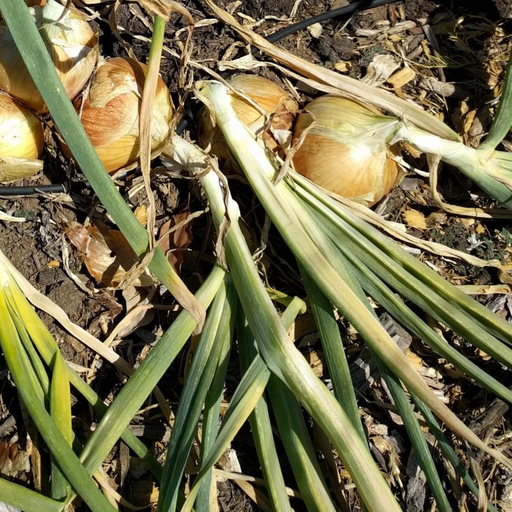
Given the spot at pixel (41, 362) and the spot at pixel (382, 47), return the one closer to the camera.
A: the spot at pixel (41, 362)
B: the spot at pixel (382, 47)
A
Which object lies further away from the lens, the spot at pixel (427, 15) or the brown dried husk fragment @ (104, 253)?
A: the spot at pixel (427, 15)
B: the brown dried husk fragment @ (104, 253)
A
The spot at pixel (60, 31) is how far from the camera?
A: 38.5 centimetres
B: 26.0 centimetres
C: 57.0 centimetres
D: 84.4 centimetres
C
